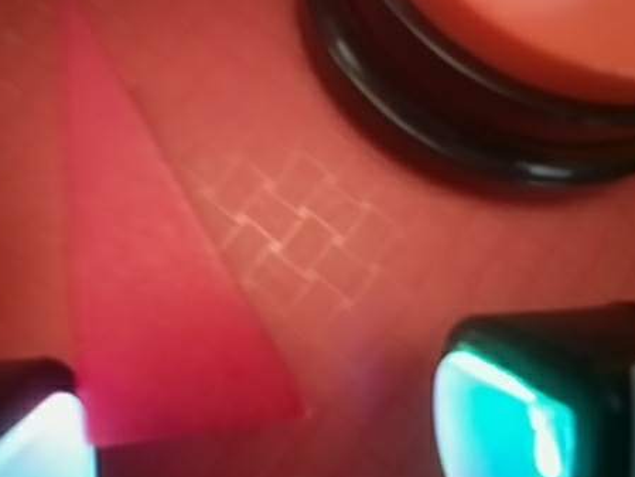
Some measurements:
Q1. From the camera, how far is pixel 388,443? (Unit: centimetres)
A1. It's about 8.3 cm away.

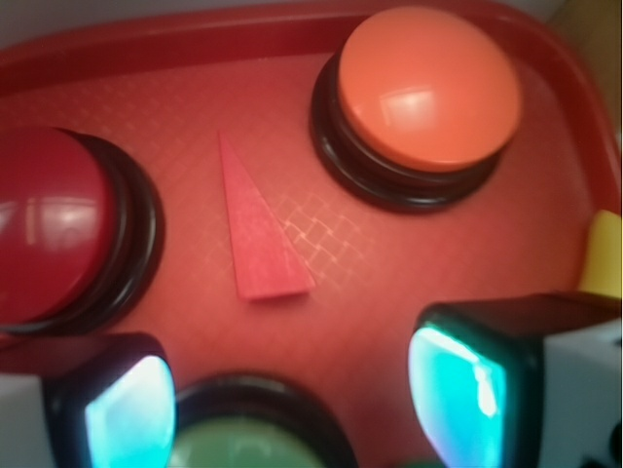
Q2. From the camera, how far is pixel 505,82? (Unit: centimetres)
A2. It's about 11.7 cm away.

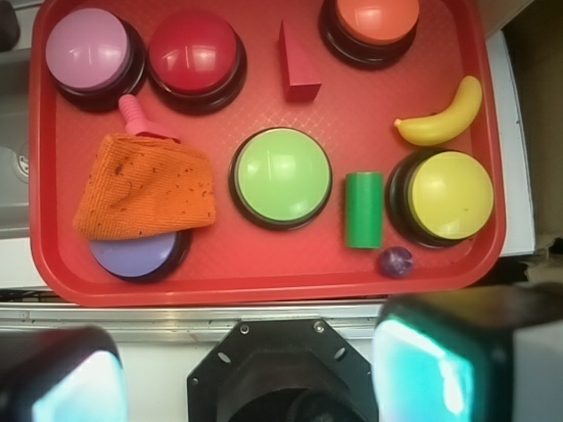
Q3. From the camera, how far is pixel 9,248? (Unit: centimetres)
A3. It's about 27.5 cm away.

